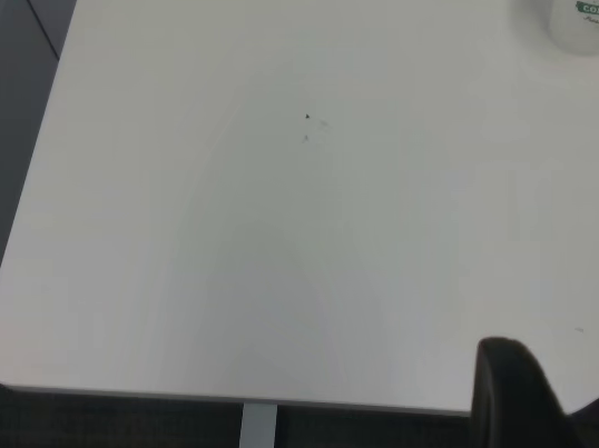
Compute the depth of the spot at [238, 96] in camera coordinates. About 22.8 inches.
Compute the depth of the spot at [177, 437] in camera coordinates. About 47.8 inches.
Compute the depth of the spot at [37, 125] in camera coordinates. About 41.3 inches.
Compute the depth of the spot at [359, 232] in camera coordinates. About 20.4 inches.
